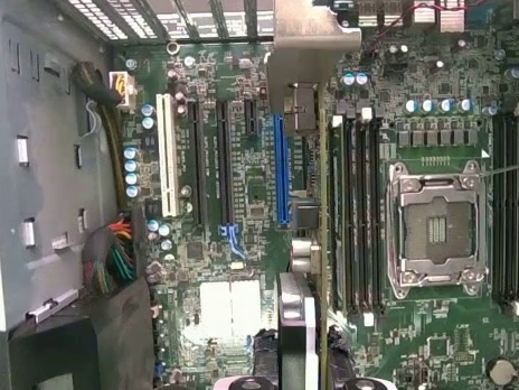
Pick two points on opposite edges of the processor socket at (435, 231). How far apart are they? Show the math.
Actual span ≈ 8.4 cm
Edge pixels: (434, 174), (437, 285)
Apparent span = √((437 - 434)² + (285 - 174)²) = 111 px
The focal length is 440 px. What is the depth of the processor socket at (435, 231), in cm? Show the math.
Distance = focal length × actual span / apparent span = 440 × 8.4 / 111 = 33.3 cm
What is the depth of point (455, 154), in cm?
33.0
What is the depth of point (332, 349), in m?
0.144
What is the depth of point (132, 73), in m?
0.318
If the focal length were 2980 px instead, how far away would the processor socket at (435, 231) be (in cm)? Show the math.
Distance = focal length × actual span / apparent span = 2980 × 8.4 / 111 = 225.5 cm
